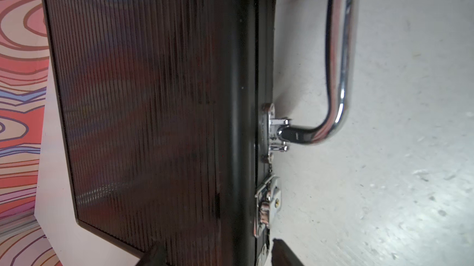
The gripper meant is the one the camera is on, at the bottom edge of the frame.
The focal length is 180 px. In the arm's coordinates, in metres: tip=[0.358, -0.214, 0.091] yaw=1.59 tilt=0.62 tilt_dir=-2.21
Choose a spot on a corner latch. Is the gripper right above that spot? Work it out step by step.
Corner latch: at (265, 207)
Spot straight below the gripper: (221, 244)
Error right in the picture ≈ 0.020 m
Error up in the picture ≈ 0.018 m
Picture right, in the arm's axes = (cos(yaw), sin(yaw)) = (cos(1.59), sin(1.59)) = (-0.019, 1.000)
Picture up, in the arm's axes = (-sin(yaw), cos(yaw)) = (-1.000, -0.019)
Move = error right × picture right + error up × picture up = 0.020 × (-0.019, 1.000) + 0.018 × (-1.000, -0.019) = (-0.018, 0.020) m
Goal = tip + move = (0.358, -0.214) + (-0.018, 0.020) = (0.340, -0.194) m
Length of the move = √((-0.018)² + 0.020²) = 0.027 m
Lined up (within 0.02 m)? 0.027 ≥ 0.02, so no
